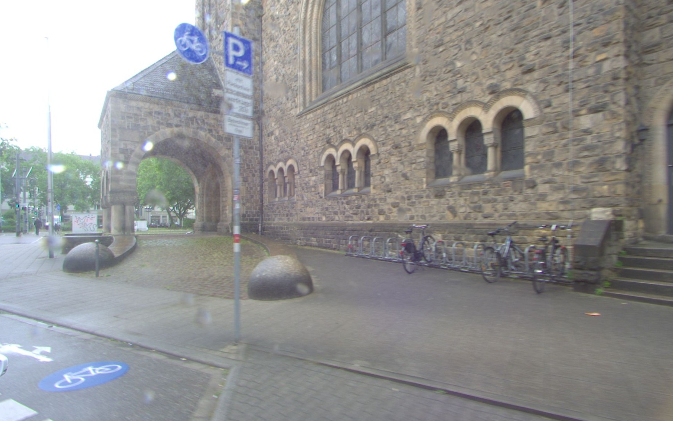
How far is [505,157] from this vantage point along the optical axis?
9.20 meters

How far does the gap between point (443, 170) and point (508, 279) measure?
12.7 feet

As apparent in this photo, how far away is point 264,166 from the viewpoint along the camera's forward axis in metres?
19.7

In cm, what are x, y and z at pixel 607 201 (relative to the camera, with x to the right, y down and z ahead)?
(522, -17, 712)

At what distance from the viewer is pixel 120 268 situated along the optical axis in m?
10.3

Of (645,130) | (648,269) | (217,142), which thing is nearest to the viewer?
(648,269)

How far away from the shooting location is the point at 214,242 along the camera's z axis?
52.4 ft

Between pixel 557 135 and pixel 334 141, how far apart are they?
26.8 feet

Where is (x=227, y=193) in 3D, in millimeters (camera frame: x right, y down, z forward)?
(-5877, -905, 19500)

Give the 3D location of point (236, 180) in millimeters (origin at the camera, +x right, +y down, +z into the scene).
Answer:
(-5250, -1485, 19036)

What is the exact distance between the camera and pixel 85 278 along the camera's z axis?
9044 mm

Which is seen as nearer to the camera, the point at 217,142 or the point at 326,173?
the point at 326,173

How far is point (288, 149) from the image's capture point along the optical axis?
17515 mm

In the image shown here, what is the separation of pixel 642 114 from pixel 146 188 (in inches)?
2773

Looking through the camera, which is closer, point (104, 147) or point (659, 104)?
point (659, 104)

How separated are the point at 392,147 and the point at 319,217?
4.76 m

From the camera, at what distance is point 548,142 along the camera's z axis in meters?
8.03

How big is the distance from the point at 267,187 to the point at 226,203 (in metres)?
2.32

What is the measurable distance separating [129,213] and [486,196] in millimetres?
14806

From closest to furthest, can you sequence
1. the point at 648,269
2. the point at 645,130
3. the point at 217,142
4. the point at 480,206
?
the point at 648,269, the point at 645,130, the point at 480,206, the point at 217,142

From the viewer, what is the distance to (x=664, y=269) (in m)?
6.13

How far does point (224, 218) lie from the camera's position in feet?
64.9
